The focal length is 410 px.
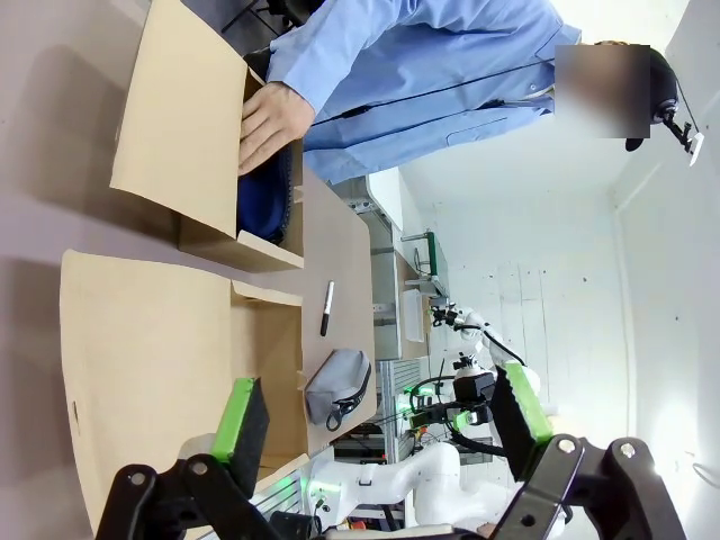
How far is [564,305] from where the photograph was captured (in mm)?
3596

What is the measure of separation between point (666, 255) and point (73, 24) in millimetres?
3677

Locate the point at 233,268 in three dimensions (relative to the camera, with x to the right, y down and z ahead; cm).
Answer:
(-18.1, -1.1, 56.5)

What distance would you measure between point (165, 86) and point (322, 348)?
0.64 m

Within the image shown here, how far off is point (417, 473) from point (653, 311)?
3128 mm

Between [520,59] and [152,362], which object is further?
[520,59]

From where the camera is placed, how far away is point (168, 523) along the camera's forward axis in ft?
0.27

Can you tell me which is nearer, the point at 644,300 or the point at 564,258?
the point at 644,300

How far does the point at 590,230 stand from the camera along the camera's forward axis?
3.61 metres

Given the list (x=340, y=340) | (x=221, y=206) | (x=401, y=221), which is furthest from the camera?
(x=401, y=221)

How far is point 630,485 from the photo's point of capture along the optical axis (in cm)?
7.6

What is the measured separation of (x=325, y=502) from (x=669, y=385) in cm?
305.3

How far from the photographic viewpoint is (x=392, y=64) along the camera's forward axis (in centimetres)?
70.6

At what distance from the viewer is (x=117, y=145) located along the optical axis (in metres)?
0.26

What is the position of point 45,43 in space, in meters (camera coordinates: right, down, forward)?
(-0.293, -0.217, 0.251)

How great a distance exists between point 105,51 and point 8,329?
0.976 ft

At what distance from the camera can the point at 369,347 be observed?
1171 mm

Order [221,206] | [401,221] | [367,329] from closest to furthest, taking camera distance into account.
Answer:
[221,206]
[367,329]
[401,221]

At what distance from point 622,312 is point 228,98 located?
4.04m

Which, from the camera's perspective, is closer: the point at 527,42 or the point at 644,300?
the point at 527,42

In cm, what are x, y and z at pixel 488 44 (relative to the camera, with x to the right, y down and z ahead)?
(24.5, -44.1, 66.4)

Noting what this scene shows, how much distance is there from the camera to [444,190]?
12.732 feet

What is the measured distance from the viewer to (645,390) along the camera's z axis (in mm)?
2954
